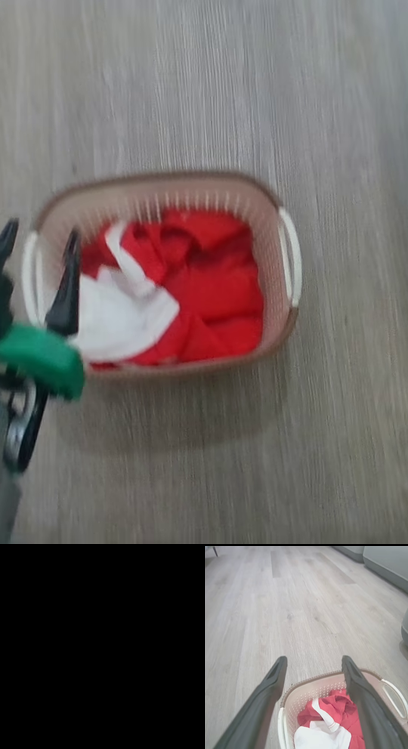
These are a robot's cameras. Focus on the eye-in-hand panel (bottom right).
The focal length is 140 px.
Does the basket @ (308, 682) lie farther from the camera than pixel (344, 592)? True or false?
false
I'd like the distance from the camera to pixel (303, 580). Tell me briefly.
The camera is separated from pixel (303, 580) by 131.9 cm.
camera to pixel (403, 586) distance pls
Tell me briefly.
Measured from the camera, pixel (403, 586) is 102.7 cm away.
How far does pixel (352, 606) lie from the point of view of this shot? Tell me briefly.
The estimated depth of pixel (352, 606) from the camera is 95.8 cm.
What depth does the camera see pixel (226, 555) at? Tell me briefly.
The distance from the camera to pixel (226, 555) is 214.2 cm.
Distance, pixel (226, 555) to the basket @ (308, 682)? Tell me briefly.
Straight-line distance, pixel (226, 555) to the basket @ (308, 682): 263.0 cm.
